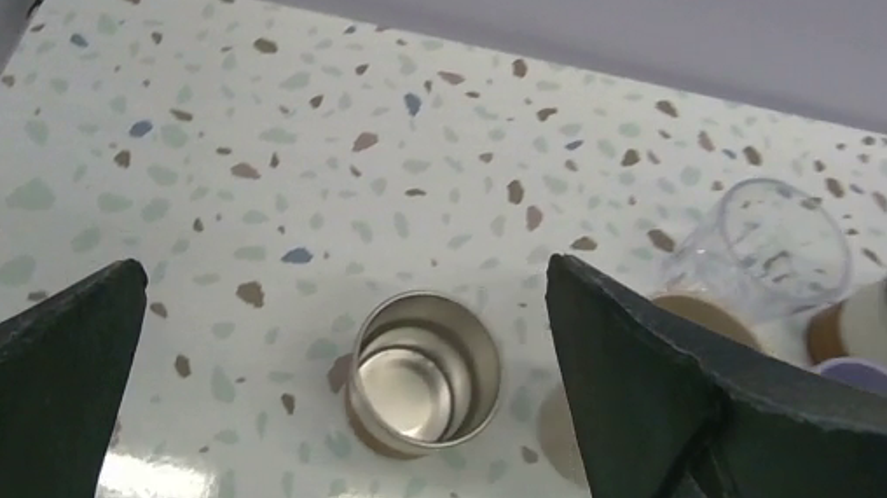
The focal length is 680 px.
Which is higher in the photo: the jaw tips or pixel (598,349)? the jaw tips
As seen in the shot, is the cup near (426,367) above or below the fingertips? below
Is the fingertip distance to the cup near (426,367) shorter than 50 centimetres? yes
